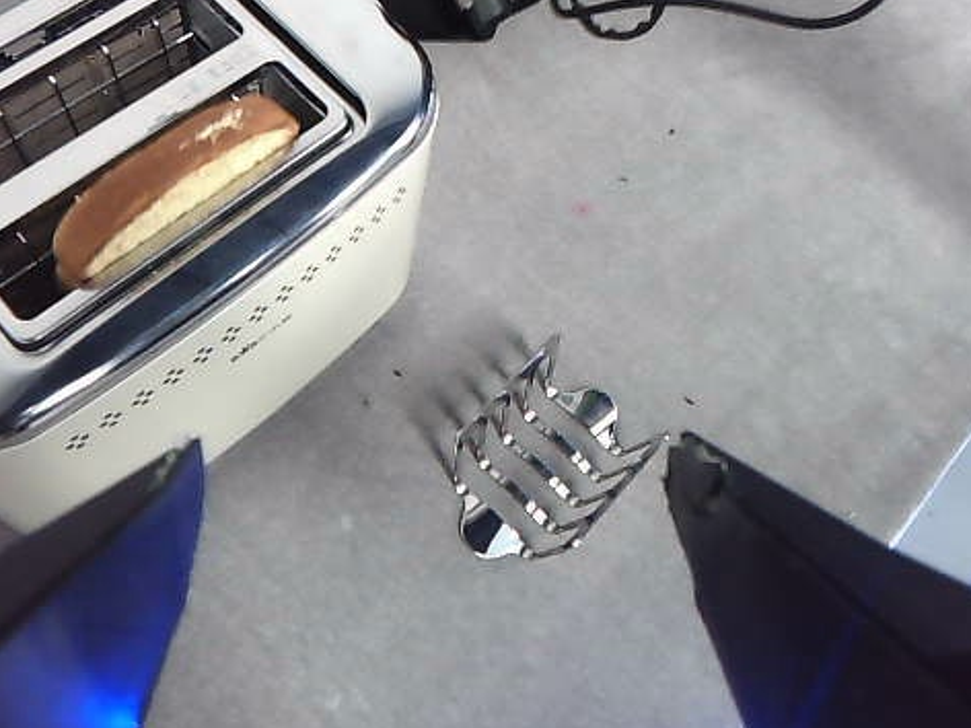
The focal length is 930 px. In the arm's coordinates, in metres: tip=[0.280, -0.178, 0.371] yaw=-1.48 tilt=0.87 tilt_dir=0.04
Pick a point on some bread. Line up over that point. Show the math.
Bread: pixel (180, 188)
Where the gripper would land: (392, 707)
Offset right in the picture ≈ -0.083 m
Offset up in the picture ≈ 0.151 m
Picture right, in the arm's axes = (cos(yaw), sin(yaw)) = (cos(-1.48), sin(-1.48)) = (0.091, -0.996)
Picture up, in the arm's axes = (-sin(yaw), cos(yaw)) = (0.996, 0.091)
Move = offset right × picture right + offset up × picture up = -0.083 × (0.091, -0.996) + 0.151 × (0.996, 0.091) = (0.143, 0.096) m
Goal = tip + move = (0.280, -0.178) + (0.143, 0.096) = (0.423, -0.082) m
Distance to move = √(0.143² + 0.096²) = 0.172 m
Lined up to begin with (within 0.02 m)? 0.172 ≥ 0.02, so no
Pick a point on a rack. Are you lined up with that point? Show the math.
Rack: pixel (544, 451)
Where the gripper would land: (392, 707)
Offset right in the picture ≈ 0.080 m
Offset up in the picture ≈ 0.127 m
Picture right, in the arm's axes = (cos(yaw), sin(yaw)) = (cos(-1.48), sin(-1.48)) = (0.091, -0.996)
Picture up, in the arm's axes = (-sin(yaw), cos(yaw)) = (0.996, 0.091)
Move = offset right × picture right + offset up × picture up = 0.080 × (0.091, -0.996) + 0.127 × (0.996, 0.091) = (0.134, -0.068) m
Goal = tip + move = (0.280, -0.178) + (0.134, -0.068) = (0.414, -0.246) m
Distance to move = √(0.134² + (-0.068)²) = 0.150 m
Lined up (within 0.02 m)? 0.150 ≥ 0.02, so no
